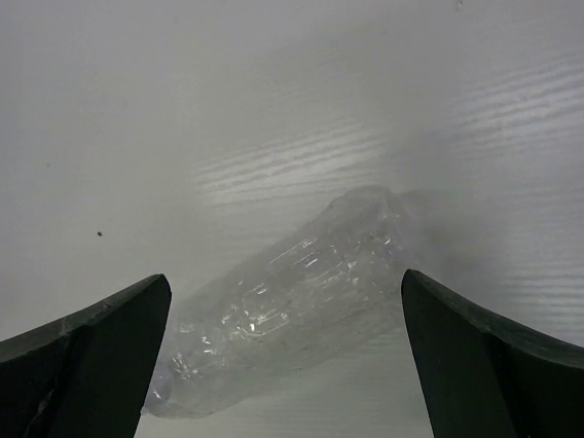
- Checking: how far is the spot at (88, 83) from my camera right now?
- 11.5 in
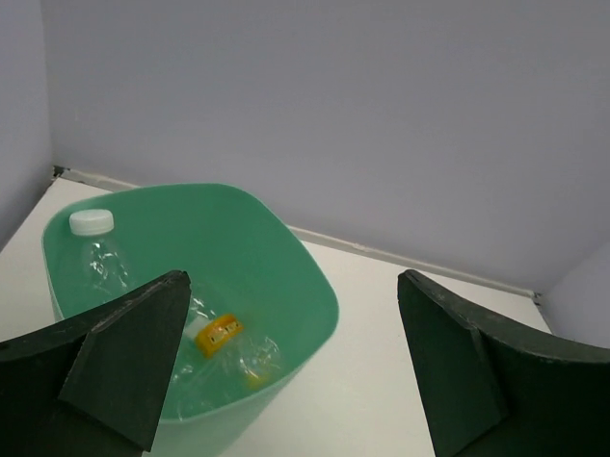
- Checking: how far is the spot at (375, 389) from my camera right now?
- 23.2 in
